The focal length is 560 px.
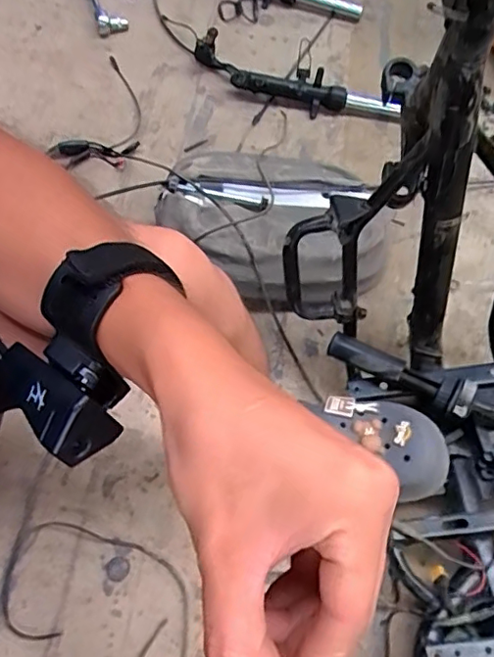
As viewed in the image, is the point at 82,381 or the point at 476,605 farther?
the point at 476,605

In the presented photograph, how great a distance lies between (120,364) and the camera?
0.247m

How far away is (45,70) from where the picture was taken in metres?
1.041

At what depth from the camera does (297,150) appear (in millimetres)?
945

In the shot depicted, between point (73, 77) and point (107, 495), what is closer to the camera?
point (107, 495)

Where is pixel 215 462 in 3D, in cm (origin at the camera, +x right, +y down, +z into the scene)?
(-1.1, 4.7, 20.0)

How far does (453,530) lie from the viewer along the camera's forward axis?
63.9 centimetres

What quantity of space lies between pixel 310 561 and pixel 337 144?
839mm

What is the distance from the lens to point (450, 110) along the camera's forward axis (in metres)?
0.515

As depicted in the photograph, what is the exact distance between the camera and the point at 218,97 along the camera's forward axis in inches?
39.42

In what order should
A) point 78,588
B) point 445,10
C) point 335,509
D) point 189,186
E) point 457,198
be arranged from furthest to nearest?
point 189,186 → point 78,588 → point 457,198 → point 445,10 → point 335,509

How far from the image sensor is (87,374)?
26.1 centimetres

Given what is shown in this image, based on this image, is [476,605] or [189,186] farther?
[189,186]

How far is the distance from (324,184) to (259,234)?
5.47 inches

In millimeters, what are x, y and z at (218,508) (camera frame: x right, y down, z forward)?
(-10, 63, 198)

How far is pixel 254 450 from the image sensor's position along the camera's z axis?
19.9 cm

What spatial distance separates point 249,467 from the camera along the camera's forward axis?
7.78 inches

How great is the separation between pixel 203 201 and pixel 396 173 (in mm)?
311

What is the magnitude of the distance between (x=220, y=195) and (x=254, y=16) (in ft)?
1.648

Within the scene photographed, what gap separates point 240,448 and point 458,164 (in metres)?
0.457

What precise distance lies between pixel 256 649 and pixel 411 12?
1174 millimetres

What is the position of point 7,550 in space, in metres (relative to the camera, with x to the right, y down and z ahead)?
(-0.291, 0.269, 0.690)

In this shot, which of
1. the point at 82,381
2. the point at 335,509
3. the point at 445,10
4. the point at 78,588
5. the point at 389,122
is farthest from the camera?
the point at 389,122
